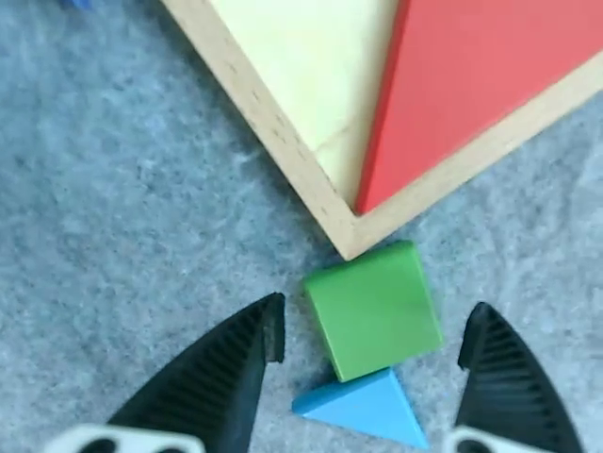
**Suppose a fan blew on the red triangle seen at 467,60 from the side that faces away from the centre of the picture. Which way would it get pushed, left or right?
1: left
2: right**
1

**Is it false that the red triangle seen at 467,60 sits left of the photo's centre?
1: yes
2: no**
1

